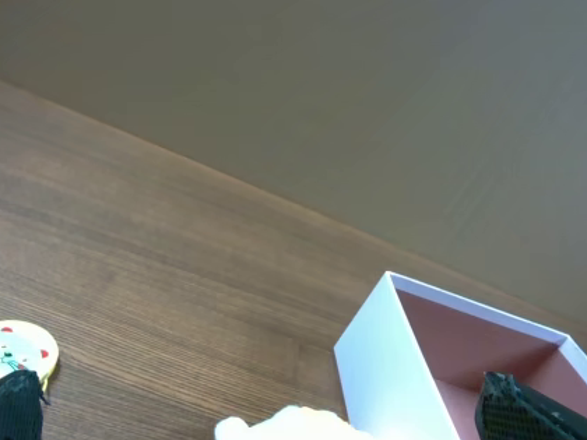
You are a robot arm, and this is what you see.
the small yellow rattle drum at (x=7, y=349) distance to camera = 25 cm
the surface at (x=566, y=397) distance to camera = 38 cm
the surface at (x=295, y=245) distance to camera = 53 cm
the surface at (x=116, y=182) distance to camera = 48 cm
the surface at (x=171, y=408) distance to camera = 28 cm
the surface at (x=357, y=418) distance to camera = 33 cm
